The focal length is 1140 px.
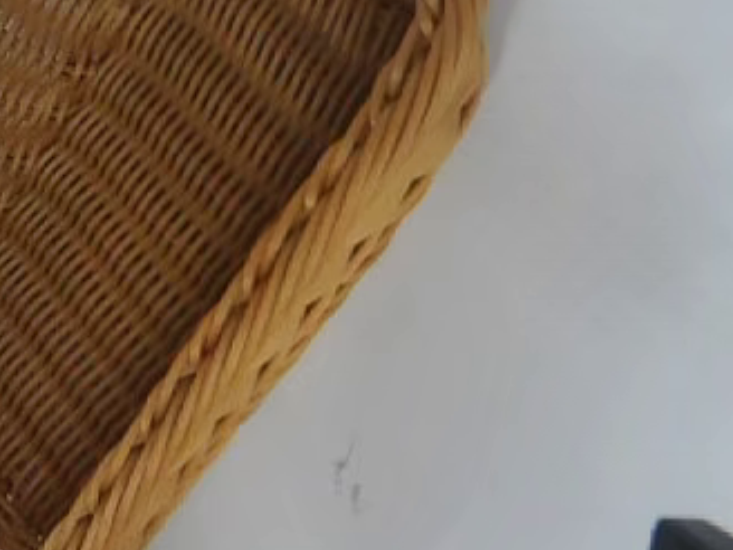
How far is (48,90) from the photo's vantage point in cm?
38.6

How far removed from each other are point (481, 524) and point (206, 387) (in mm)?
91

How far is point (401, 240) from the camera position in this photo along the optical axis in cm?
33.2

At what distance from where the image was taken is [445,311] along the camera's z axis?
324 millimetres

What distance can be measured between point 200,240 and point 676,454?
156 mm

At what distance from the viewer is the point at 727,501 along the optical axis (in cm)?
28.6

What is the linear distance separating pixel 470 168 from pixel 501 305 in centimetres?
4.0

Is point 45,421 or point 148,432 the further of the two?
point 45,421

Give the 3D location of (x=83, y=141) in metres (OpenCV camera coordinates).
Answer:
(-0.098, -0.046, 0.385)

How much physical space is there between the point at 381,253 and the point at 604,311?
65 millimetres

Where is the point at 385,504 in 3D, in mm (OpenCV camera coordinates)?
(5, 67, 330)

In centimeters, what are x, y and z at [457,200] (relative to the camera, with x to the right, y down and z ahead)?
(2.5, -2.1, 32.5)

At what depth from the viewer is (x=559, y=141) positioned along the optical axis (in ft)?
1.025

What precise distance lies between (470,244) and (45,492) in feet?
0.569

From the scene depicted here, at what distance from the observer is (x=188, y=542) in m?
0.363

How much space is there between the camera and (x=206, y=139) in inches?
14.14

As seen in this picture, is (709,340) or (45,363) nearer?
(709,340)

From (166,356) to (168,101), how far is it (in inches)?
3.31

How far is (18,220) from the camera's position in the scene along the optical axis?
39.8cm

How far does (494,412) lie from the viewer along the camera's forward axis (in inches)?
12.43
